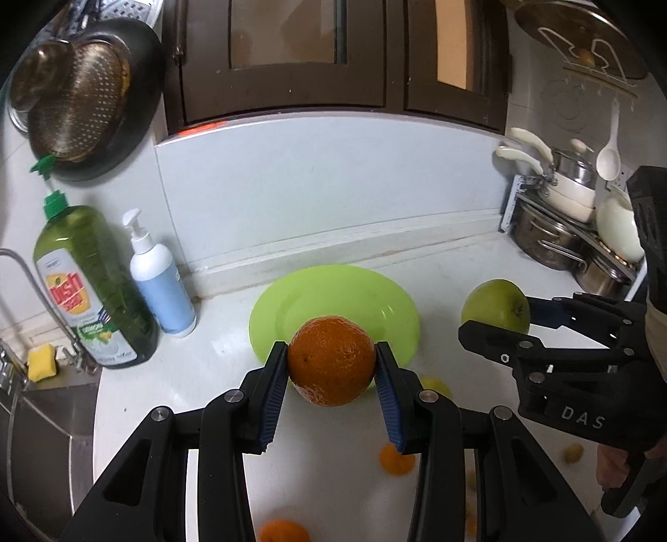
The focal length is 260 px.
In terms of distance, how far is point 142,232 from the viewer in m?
0.23

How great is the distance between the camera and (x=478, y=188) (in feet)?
1.59

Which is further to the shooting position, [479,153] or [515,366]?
[479,153]

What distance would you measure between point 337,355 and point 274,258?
0.32m

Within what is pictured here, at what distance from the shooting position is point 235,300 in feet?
1.25

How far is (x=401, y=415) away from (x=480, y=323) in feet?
0.28

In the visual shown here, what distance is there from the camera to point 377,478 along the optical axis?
18.6 centimetres

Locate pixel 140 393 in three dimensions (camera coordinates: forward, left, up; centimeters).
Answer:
(24.0, 24.4, -14.2)

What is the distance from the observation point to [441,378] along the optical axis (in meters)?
0.27

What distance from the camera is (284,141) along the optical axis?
0.30m

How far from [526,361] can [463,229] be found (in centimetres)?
50.4

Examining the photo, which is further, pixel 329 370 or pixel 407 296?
pixel 407 296

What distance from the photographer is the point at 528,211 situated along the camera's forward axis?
17.65 inches

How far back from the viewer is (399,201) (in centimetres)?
43.3

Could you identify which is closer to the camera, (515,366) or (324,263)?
(515,366)

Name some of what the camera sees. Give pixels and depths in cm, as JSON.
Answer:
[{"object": "orange", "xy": [332, 361], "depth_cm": 9.7}, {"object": "green plate", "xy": [334, 292], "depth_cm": 38.2}]

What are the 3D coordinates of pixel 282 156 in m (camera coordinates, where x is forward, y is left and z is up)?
(0.316, 0.066, 0.173)

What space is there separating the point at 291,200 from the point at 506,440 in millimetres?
370
